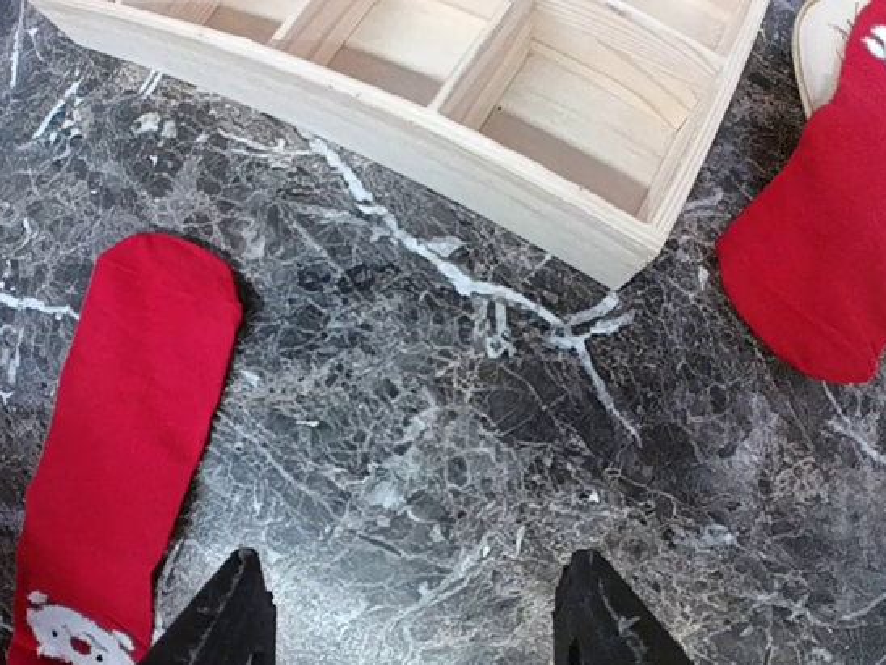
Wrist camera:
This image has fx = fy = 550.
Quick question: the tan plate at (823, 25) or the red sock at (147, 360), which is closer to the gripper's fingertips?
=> red sock
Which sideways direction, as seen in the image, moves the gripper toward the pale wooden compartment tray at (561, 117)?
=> right
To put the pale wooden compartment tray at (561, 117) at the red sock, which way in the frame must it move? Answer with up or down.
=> down
